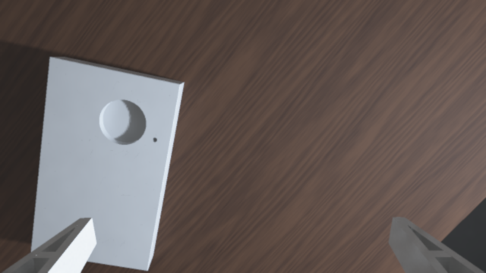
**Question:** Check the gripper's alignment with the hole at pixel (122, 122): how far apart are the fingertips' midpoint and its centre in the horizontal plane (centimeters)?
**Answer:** 9.7 cm

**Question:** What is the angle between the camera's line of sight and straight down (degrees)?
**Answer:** 13 deg

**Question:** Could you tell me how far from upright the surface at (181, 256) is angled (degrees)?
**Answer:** 90 deg

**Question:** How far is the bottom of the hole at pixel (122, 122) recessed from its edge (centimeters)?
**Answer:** 0.9 cm

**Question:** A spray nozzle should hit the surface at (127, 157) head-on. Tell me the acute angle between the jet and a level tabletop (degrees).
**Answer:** 90 deg

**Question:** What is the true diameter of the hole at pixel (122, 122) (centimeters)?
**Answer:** 4.1 cm

